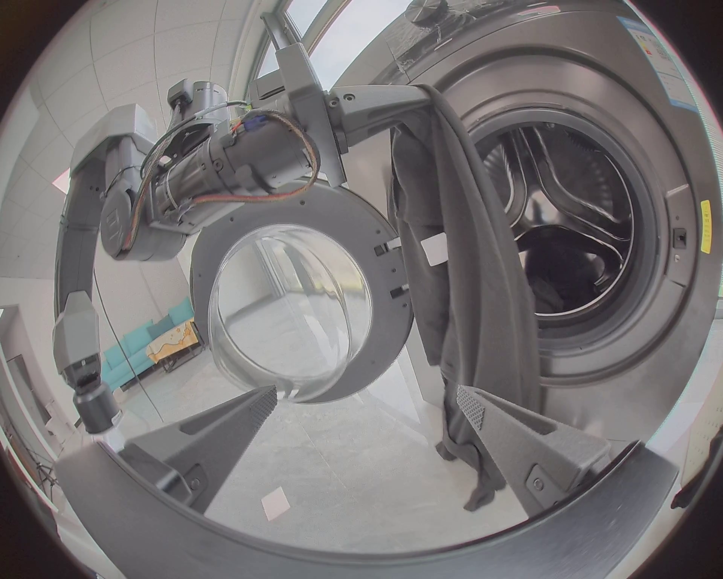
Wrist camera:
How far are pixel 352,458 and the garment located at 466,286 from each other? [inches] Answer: 22.8 in
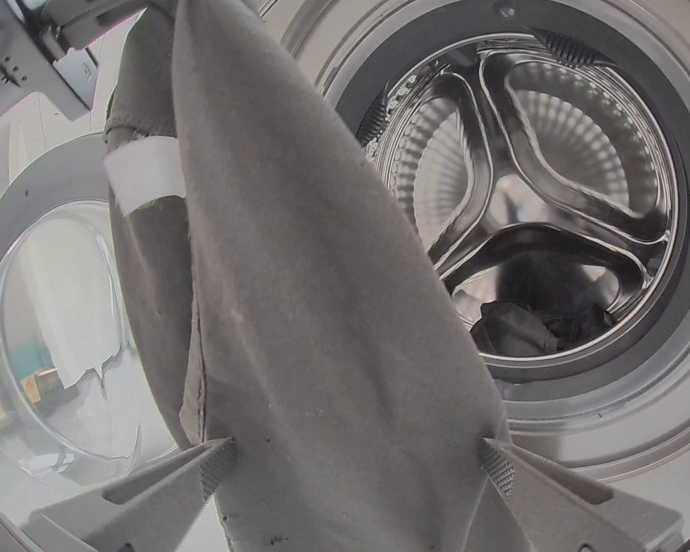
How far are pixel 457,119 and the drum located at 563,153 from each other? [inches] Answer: 6.9 in
